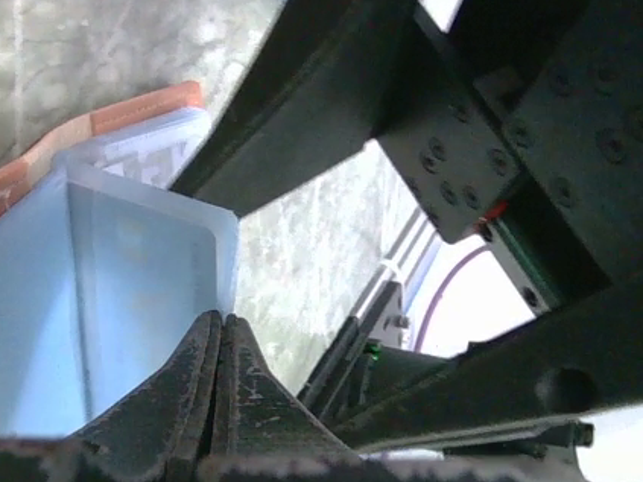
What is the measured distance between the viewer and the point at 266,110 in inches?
5.59

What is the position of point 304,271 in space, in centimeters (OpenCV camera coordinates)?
(-1.0, 1.7, 36.6)

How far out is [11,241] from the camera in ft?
0.483

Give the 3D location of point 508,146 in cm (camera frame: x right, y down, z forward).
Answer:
(3.9, -2.0, 14.3)

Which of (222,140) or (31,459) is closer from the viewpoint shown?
(31,459)

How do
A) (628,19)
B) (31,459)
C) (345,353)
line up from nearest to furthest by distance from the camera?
(31,459)
(628,19)
(345,353)

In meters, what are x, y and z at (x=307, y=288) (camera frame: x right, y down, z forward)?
(-0.009, 0.027, 0.372)

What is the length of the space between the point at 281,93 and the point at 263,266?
182mm

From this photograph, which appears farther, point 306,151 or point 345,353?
point 345,353

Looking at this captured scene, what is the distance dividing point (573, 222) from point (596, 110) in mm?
25

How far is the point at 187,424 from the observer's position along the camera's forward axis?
8.3cm

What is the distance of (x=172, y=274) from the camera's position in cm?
15.3

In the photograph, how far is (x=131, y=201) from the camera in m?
0.155

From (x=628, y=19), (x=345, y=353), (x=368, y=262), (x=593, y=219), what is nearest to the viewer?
(x=628, y=19)

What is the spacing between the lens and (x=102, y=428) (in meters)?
0.081

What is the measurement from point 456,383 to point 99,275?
0.096 metres

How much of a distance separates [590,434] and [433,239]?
12.63 inches

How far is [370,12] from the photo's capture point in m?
0.128

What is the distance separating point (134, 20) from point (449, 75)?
11.1 cm

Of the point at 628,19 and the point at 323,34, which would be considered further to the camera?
the point at 323,34

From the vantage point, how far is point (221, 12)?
0.255 metres

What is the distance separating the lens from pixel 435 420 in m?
0.127

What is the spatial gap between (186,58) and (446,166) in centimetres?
11.6
